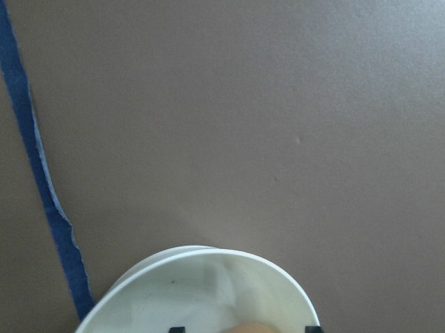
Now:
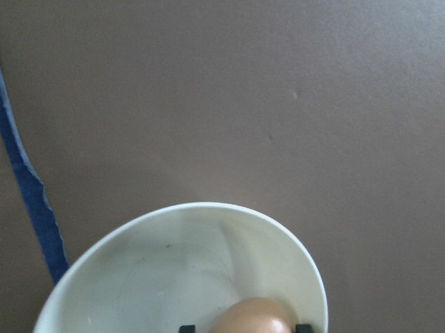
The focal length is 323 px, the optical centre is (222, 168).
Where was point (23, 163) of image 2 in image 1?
[55, 207]
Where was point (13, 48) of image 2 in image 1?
[49, 105]
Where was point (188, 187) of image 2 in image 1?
[200, 226]
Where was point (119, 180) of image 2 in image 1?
[139, 220]
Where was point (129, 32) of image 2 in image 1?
[151, 89]
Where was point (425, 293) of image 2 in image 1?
[421, 323]
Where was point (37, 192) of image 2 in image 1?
[66, 232]
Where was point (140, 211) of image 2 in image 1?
[157, 248]
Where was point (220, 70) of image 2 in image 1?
[230, 120]
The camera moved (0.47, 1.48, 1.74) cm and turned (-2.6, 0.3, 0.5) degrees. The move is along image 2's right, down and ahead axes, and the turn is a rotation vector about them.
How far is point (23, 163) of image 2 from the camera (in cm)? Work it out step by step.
Same point in image 1: (55, 207)
Lens distortion: small
With the camera's turn undone = (55, 207) rotated by (2.6, -0.3, -0.5) degrees = (54, 194)
Disparity in x = 54 - 23 = 31 px
Pixels from centre = 54 - 222 = -168 px
Depth = (focal length × move right - pixels from centre × move ahead) / disparity = (323 × 0.47 - (-168) × 1.74) / 31 = (151.81 - (-292.32)) / 31 = 444.13 / 31 = 14.3 cm
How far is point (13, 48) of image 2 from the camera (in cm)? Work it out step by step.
Same point in image 1: (49, 105)
Lens distortion: small
With the camera's turn undone = (49, 105) rotated by (2.6, -0.3, -0.5) degrees = (44, 91)
Disparity in y = 91 - 48 = 43 px
Pixels from centre = 91 - 168 = -77 px
Depth = (focal length × move down - pixels from centre × move ahead) / disparity = (323 × 1.48 - (-77) × 1.74) / 43 = (478.04 - (-133.98)) / 43 = 612.02 / 43 = 14.2 cm
